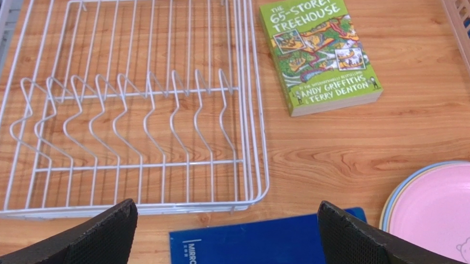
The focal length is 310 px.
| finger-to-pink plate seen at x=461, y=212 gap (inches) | 14.1 |
